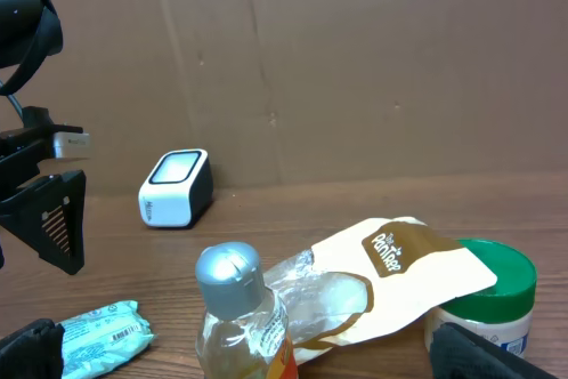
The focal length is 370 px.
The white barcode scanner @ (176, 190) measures 11.5 cm across.
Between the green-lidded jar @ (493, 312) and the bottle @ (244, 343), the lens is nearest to the bottle.
